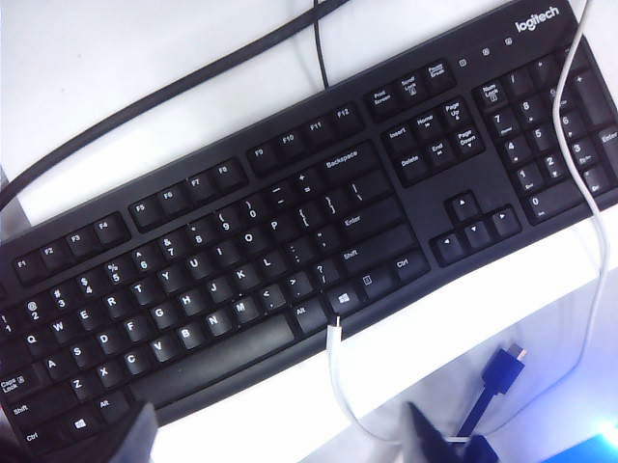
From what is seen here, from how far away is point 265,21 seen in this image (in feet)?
0.980

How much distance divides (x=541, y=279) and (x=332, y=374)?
157mm

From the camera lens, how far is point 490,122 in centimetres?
28.1

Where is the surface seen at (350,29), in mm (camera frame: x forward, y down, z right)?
(297, -137, 22)

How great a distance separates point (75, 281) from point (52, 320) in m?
0.030

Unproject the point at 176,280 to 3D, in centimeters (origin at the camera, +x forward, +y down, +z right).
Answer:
(28.2, 3.1, -9.1)

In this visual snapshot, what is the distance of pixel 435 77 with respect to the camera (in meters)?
0.279

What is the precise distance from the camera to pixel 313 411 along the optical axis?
30.4 centimetres

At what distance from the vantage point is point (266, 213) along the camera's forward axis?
0.280 metres

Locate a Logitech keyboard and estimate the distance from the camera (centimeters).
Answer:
(242, 270), 28.1 centimeters

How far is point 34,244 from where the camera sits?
11.14 inches

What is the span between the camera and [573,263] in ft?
0.987

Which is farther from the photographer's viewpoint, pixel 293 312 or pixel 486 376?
pixel 486 376

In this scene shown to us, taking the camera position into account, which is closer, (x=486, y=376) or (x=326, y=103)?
(x=326, y=103)

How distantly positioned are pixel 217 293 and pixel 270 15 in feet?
0.623

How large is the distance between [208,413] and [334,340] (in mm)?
103

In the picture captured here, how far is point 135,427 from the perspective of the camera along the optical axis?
0.089 m
